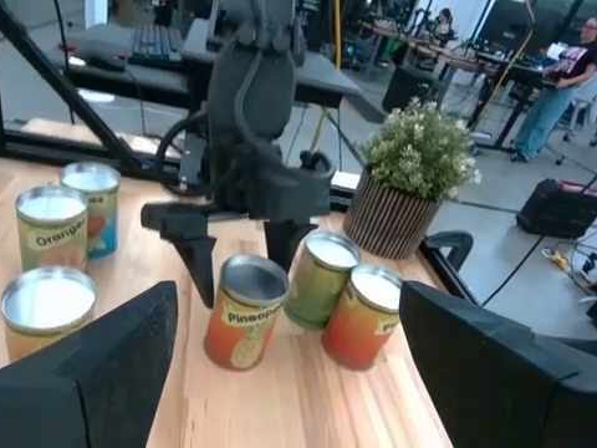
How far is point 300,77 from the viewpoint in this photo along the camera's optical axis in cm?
100.9

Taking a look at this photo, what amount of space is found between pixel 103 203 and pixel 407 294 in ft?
1.370

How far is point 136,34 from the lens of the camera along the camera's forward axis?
114.8 cm

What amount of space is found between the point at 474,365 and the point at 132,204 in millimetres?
591

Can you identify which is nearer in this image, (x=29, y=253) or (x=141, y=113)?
(x=29, y=253)

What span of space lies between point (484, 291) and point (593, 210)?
4.990 feet

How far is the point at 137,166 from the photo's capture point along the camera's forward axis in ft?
2.125

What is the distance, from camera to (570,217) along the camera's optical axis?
126.81 inches

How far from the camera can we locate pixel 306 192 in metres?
0.324

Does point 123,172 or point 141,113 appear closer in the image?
point 123,172

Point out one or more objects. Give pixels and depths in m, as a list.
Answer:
- Pineapple can (249, 310): 0.356 m

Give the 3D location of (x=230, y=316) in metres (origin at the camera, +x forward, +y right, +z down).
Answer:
(0.363, -0.063, 0.085)

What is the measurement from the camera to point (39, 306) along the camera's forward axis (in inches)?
10.99

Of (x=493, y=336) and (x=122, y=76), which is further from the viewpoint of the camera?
(x=122, y=76)

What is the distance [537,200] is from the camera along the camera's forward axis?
316.5cm

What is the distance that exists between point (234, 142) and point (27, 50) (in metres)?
0.417

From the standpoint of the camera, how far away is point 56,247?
14.95 inches

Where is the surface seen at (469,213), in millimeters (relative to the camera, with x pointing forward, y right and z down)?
(3269, 1317, -83)
